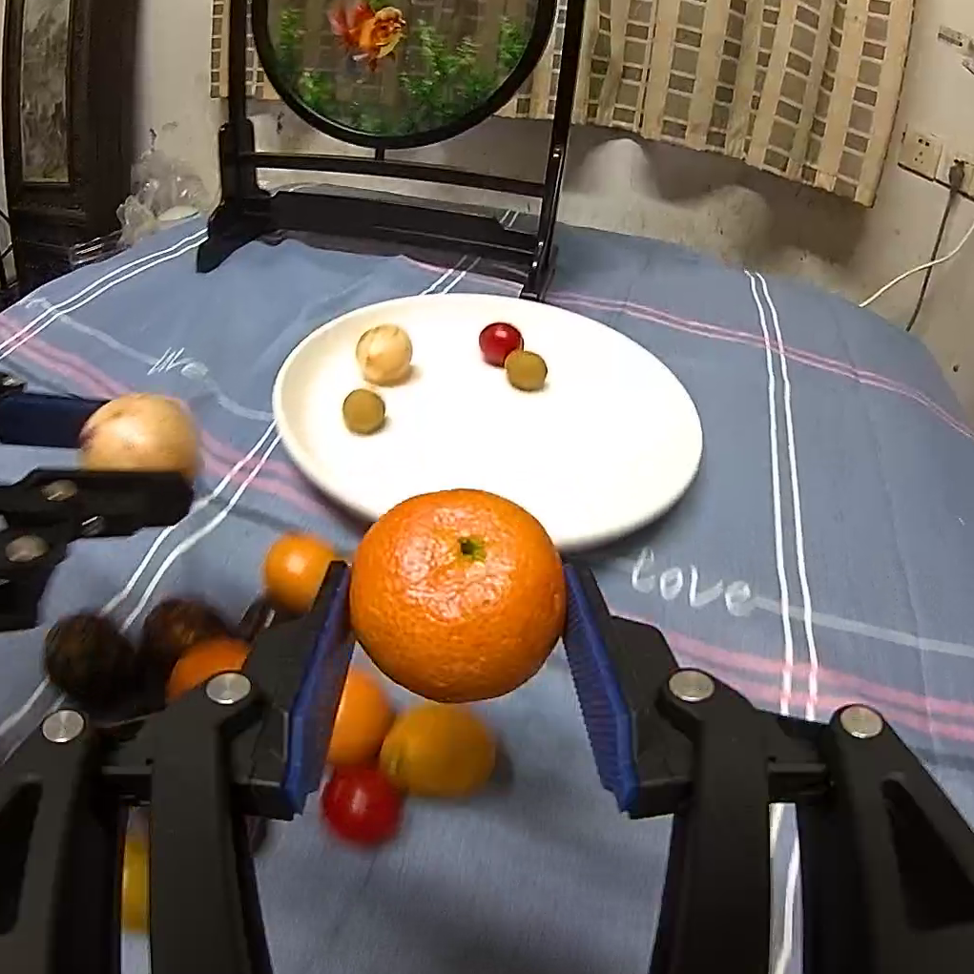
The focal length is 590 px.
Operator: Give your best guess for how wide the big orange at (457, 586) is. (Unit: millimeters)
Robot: 41
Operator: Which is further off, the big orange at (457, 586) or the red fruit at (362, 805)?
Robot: red fruit
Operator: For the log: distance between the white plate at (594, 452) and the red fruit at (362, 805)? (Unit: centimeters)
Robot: 24.3
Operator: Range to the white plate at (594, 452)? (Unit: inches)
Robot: 13.7
